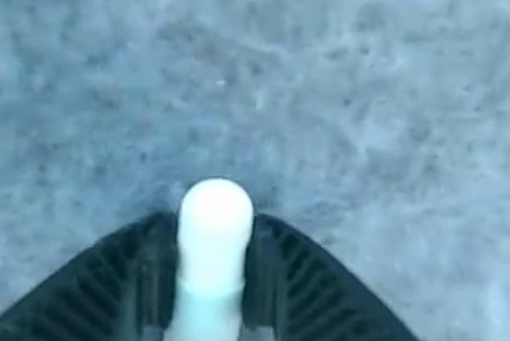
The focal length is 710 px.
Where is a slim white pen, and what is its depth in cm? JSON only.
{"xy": [216, 205], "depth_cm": 11.0}
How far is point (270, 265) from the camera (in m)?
0.105
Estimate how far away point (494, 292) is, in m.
0.120
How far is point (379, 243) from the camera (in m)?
0.117
